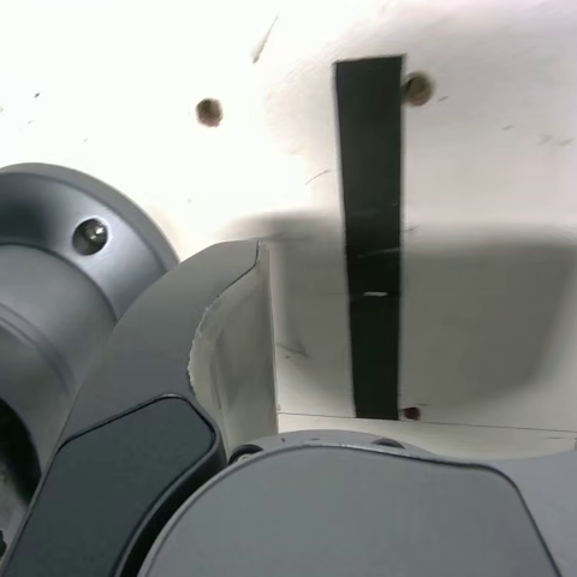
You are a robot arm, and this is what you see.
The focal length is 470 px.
With the gripper opened to 4 cm, will the black strip at x=372, y=230 fit between the fingers? True or false?

true

Camera-to-black strip at x=372, y=230 range?

The depth is 16.2 cm.

